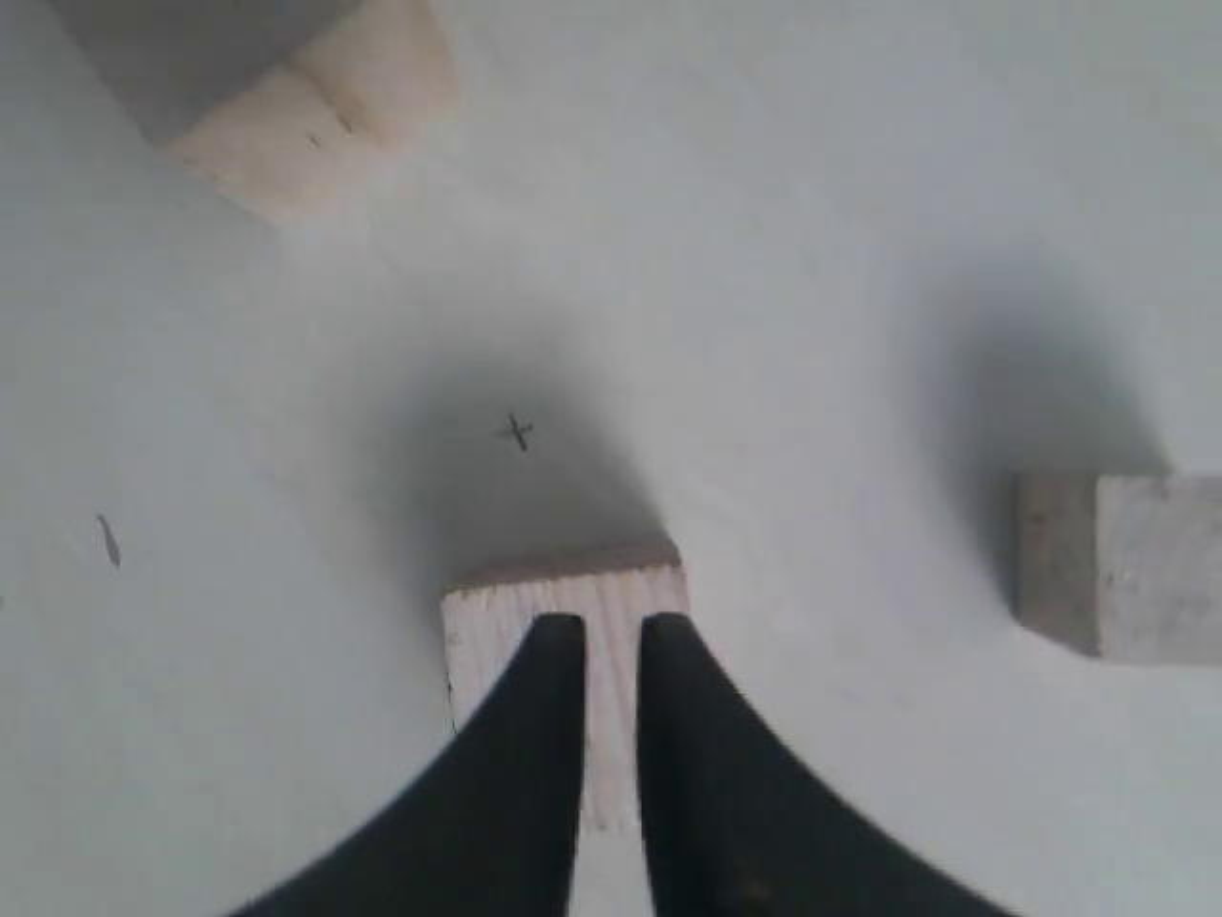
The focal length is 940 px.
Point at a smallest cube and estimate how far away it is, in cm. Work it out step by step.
Location: (1117, 564)
Endpoints: (1115, 662), (1120, 476)
Apparent span = sqrt((1120 - 1115)^2 + (662 - 476)^2) = 186 px
Actual span: about 3.7 cm
Depth = focal length * actual span / apparent span = 940 * 3.7 / 186 = 18.7 cm
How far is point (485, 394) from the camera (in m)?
0.235
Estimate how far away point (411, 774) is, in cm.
23.5
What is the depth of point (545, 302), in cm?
23.5
